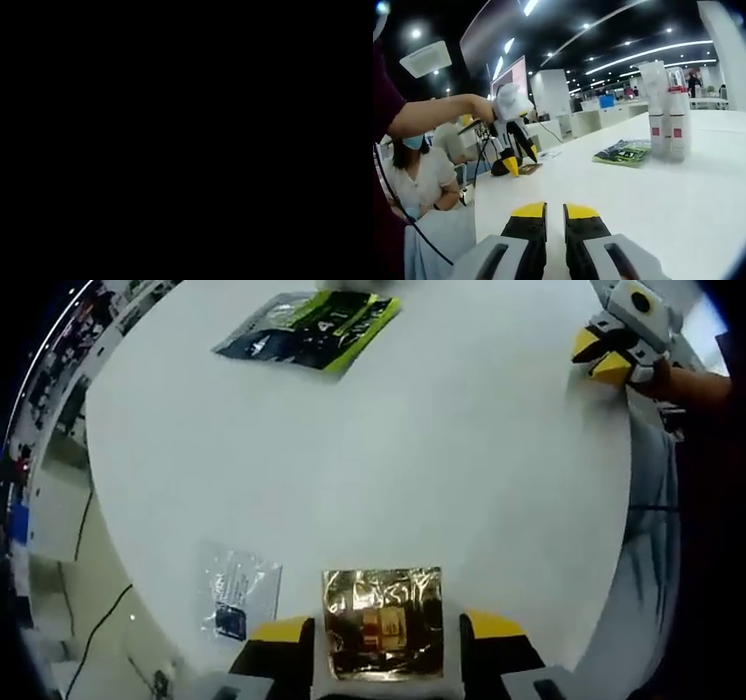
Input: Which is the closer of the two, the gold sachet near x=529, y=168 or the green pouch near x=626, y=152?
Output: green pouch
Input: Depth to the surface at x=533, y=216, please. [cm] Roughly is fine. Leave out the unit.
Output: 9
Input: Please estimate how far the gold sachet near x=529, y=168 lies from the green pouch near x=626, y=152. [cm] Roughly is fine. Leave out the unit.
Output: 23
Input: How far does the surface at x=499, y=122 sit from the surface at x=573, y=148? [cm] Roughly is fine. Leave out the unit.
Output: 24
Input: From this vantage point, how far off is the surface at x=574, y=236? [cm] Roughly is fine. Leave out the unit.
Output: 7
